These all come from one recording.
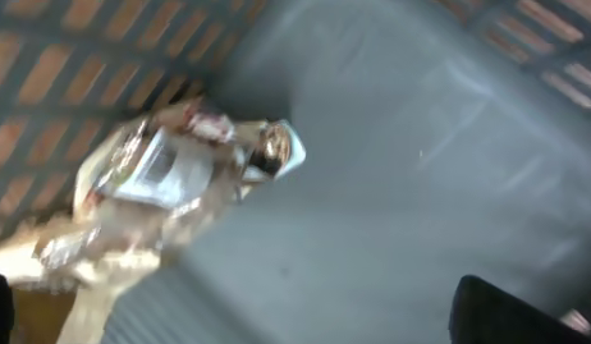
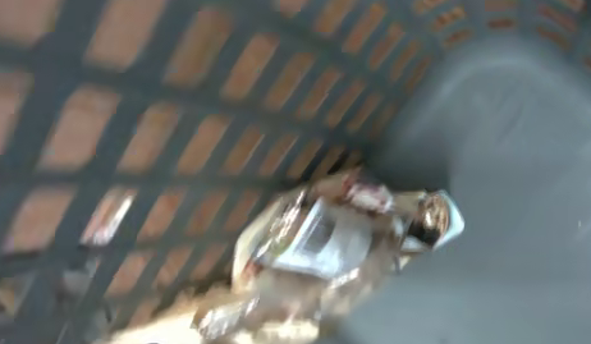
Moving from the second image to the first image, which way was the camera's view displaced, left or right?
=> Right
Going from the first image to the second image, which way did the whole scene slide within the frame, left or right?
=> Right
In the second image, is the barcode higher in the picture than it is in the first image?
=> No
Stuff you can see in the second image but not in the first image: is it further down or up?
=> Up
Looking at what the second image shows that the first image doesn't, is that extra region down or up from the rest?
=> Up
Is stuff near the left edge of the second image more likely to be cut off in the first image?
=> Yes
